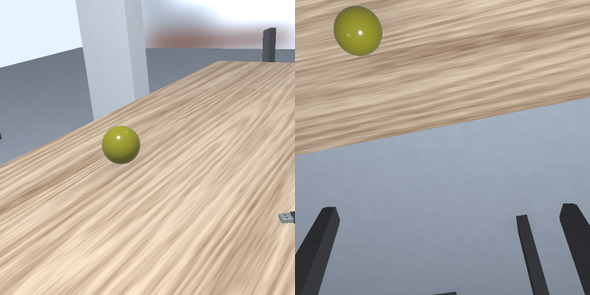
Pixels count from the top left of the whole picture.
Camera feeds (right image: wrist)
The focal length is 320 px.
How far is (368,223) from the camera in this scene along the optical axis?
1.658 meters

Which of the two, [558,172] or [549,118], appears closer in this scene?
[549,118]

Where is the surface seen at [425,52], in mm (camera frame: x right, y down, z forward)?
(-24, -128, 432)

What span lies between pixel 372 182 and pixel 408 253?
1.920 ft

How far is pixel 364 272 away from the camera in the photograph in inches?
76.78

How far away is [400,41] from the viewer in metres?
0.422

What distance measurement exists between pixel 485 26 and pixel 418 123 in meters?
0.177

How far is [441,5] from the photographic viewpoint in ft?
1.296

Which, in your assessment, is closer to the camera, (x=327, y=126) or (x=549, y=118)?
(x=327, y=126)

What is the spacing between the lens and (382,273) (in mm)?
1963

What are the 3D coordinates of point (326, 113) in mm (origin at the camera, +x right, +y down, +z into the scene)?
(-177, -51, 490)

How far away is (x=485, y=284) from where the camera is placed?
207.3 centimetres

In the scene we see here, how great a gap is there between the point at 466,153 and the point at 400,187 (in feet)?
1.182

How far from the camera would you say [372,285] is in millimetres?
2047

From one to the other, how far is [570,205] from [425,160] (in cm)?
129.0

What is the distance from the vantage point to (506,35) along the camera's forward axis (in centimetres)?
41.9

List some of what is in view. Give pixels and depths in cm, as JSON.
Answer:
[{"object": "ball", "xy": [358, 31], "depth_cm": 35.9}]
